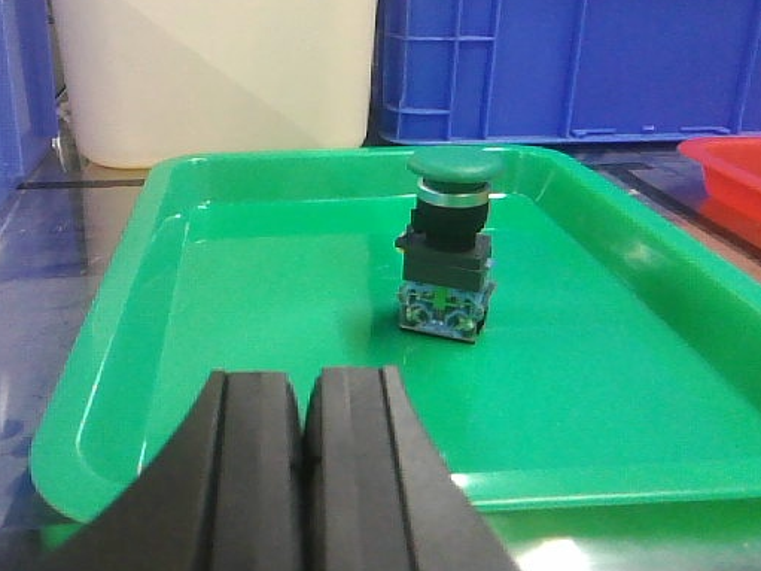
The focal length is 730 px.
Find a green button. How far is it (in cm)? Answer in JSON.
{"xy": [440, 164], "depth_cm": 27.8}
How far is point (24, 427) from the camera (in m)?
0.257
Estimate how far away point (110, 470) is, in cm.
21.2
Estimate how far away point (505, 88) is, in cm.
56.0
